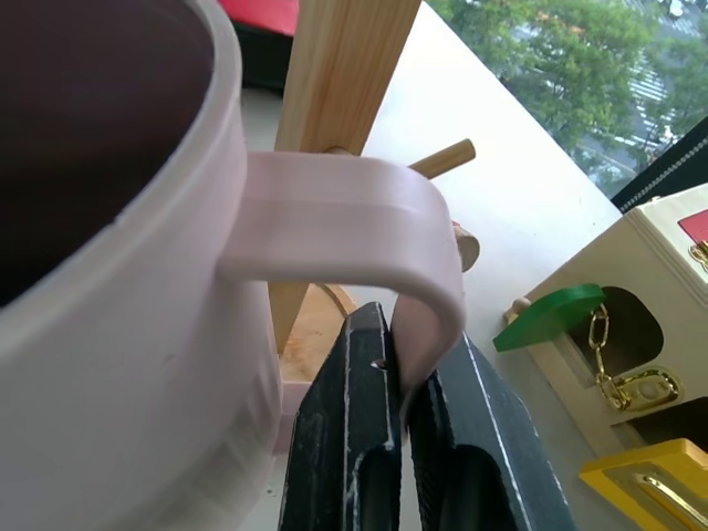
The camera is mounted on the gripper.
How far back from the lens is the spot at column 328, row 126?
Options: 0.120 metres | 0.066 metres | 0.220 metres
0.120 metres

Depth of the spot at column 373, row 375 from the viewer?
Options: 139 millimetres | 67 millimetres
67 millimetres

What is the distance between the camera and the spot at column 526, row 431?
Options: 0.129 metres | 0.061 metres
0.061 metres

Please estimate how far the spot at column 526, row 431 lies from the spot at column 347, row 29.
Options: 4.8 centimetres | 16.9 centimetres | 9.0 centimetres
9.0 centimetres

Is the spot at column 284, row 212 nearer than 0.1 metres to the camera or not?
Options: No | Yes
Yes

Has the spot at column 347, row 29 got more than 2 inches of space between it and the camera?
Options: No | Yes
Yes

